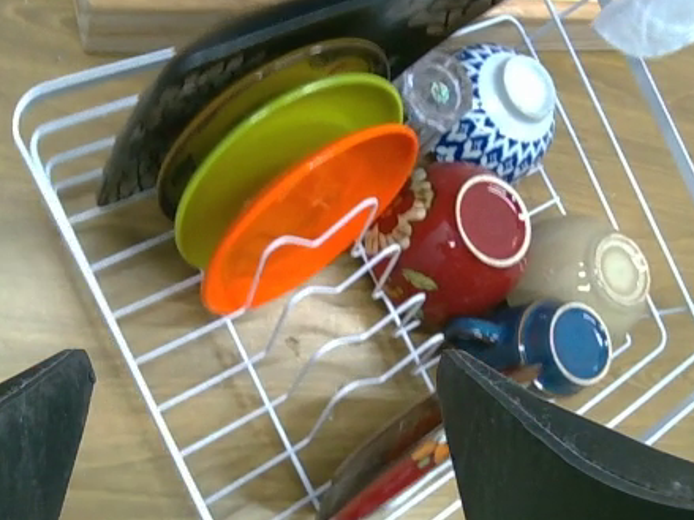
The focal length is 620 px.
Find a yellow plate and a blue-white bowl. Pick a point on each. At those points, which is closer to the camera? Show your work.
Yellow plate: at (328, 109), depth: about 33.3 cm
Blue-white bowl: at (503, 135), depth: about 43.5 cm
Comparison: 33.3 < 43.5
Answer: yellow plate
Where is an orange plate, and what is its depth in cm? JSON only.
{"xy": [370, 162], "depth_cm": 34.2}
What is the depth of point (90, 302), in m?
0.37
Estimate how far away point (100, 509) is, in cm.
35.5
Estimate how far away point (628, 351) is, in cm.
53.3
